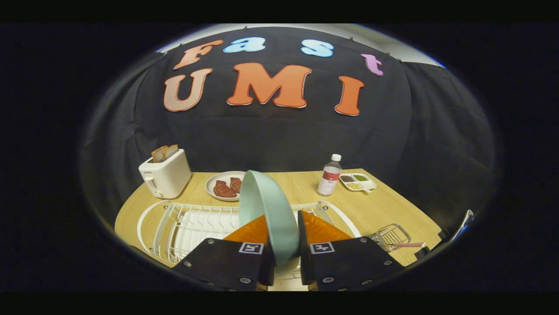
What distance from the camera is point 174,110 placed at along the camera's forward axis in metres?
0.495

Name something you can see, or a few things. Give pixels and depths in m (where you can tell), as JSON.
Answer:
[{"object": "small wire basket", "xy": [391, 236]}, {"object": "spoon", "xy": [408, 245]}, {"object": "dish rack", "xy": [192, 223], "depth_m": 0.287}, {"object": "plate", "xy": [266, 210]}, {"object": "small divided tray", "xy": [358, 182], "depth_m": 0.554}, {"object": "bottle", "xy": [330, 175], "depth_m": 0.430}]

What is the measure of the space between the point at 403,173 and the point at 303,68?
94.6cm

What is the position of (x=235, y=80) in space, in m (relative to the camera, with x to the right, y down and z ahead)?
(-0.201, -0.401, 0.487)

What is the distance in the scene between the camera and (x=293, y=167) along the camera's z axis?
0.696m

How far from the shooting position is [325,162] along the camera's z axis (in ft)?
2.323

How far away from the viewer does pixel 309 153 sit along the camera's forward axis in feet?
2.209

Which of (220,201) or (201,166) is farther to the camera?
(201,166)

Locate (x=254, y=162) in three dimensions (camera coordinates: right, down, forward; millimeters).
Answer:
(-131, -7, 660)

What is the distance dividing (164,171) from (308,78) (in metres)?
0.683

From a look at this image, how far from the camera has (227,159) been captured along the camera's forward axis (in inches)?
25.08

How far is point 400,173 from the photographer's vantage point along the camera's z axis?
2.441ft

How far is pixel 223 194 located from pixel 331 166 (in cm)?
35.8

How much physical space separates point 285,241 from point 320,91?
656mm

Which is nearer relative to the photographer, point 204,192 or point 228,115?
point 204,192

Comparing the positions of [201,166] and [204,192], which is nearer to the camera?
[204,192]

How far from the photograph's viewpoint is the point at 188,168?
0.494 meters

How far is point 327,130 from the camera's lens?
634 mm
